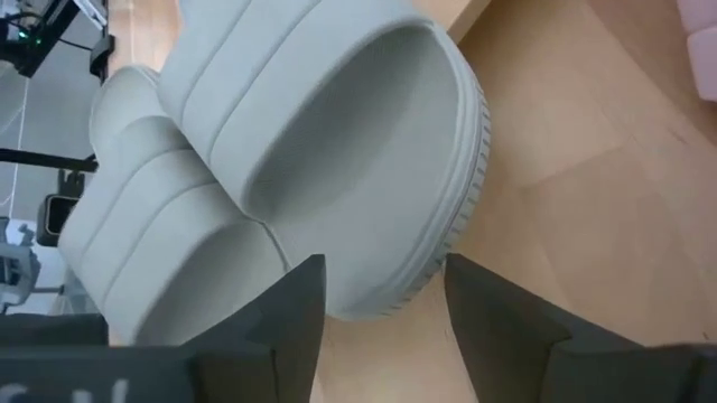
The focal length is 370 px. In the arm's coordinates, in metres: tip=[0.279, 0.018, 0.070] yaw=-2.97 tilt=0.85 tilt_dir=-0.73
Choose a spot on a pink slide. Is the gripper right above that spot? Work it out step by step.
Pink slide: at (706, 48)
Spot straight below the gripper: (399, 268)
Offset right in the image ≈ 0.092 m
Offset up in the image ≈ 0.073 m
Image right, in the arm's axes = (cos(yaw), sin(yaw)) = (cos(-2.97), sin(-2.97)) = (-0.985, -0.171)
Image up, in the arm's axes = (-sin(yaw), cos(yaw)) = (0.171, -0.985)
Move = offset right * image right + offset up * image up = 0.092 * (-0.985, -0.171) + 0.073 * (0.171, -0.985) = (-0.078, -0.088) m
New position = tip + move = (0.279, 0.018) + (-0.078, -0.088) = (0.201, -0.070) m
Distance to move = sqrt((-0.078)^2 + (-0.088)^2) = 0.118 m
Lined up (within 0.02 m)? 0.118 >= 0.02, so no
